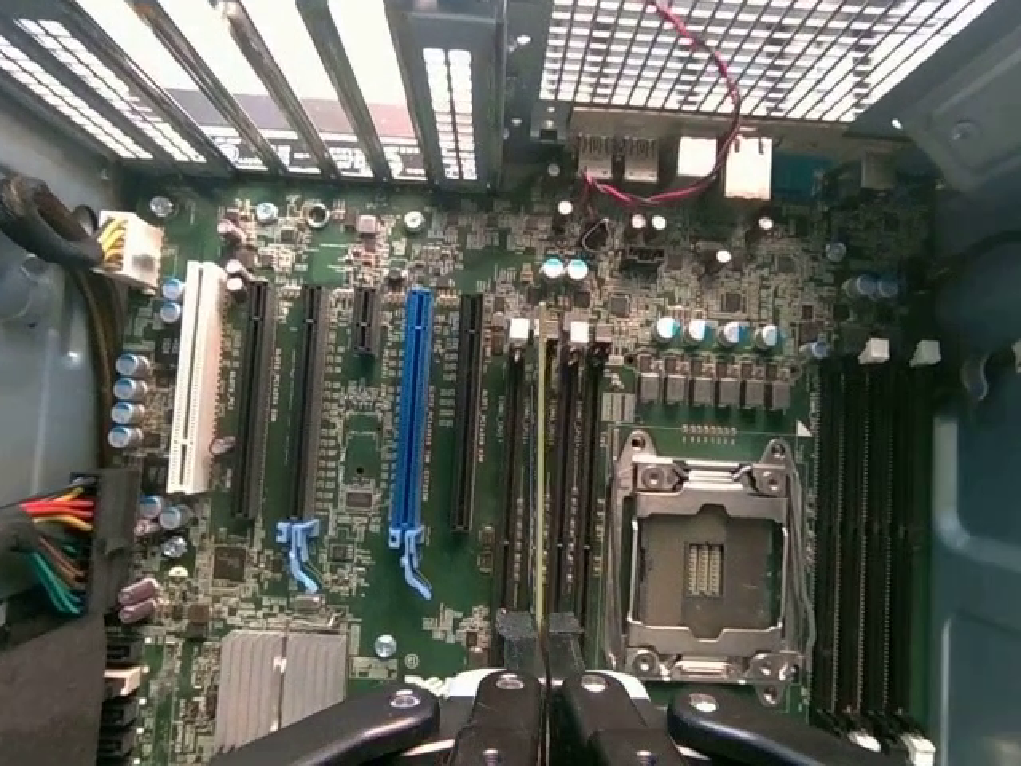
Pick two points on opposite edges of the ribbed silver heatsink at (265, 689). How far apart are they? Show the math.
True size ≈ 4.6 cm
Edge pixels: (219, 689), (345, 689)
Size in the image = 345 − 219 = 126 px
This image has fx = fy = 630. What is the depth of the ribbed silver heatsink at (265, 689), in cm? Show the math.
Distance from the camera = focal length × true size ÷ size in the image = 630 × 4.6 ÷ 126 = 23.0 cm
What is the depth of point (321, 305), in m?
0.239
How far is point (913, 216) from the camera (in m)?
0.257
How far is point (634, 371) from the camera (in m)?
0.249
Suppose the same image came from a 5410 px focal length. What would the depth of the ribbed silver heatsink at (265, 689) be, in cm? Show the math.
Distance from the camera = focal length × true size ÷ size in the image = 5410 × 4.6 ÷ 126 = 197.5 cm
